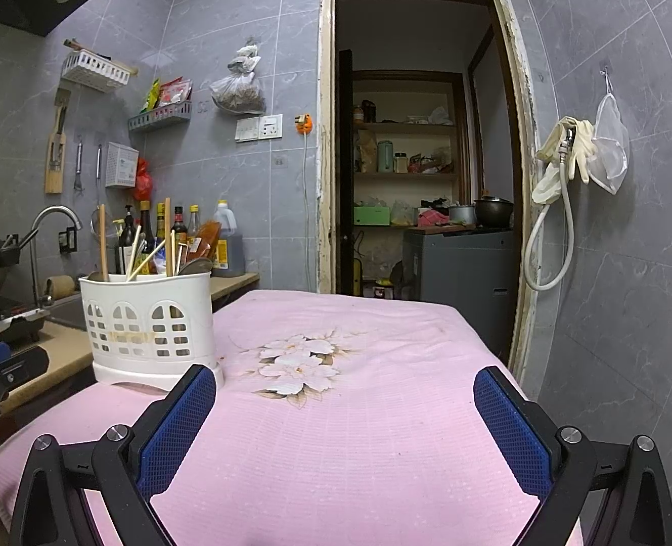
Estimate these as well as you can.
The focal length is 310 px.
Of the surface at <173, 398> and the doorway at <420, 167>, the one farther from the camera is the doorway at <420, 167>.
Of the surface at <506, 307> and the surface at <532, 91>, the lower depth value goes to the surface at <532, 91>.
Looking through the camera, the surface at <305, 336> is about eighteen inches away.
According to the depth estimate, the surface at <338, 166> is forty-two inches from the camera.
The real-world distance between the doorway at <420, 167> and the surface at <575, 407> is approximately seventy-four inches.
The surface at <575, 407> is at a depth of twenty-seven inches.
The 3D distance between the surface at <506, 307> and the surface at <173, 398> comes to fifty-nine inches.
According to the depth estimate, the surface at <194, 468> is seven inches from the camera.
